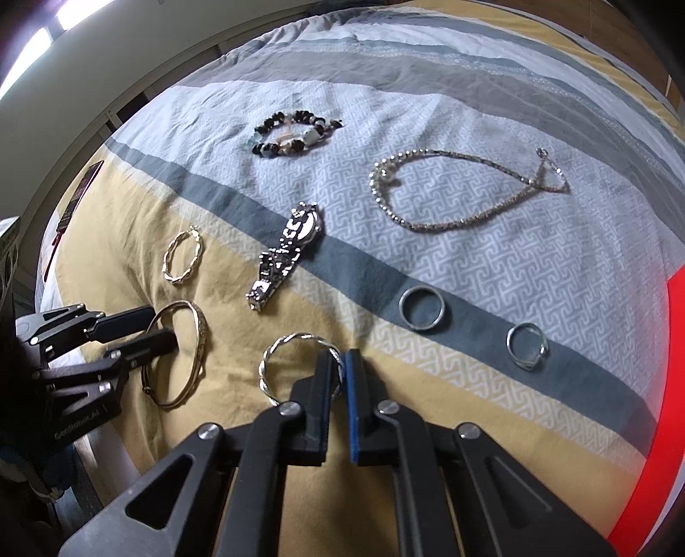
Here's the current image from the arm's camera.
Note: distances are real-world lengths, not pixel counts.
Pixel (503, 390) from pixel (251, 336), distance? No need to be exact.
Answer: 11 cm.
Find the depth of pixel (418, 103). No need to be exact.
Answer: 18 cm.
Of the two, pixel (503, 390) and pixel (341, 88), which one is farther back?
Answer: Pixel (341, 88).
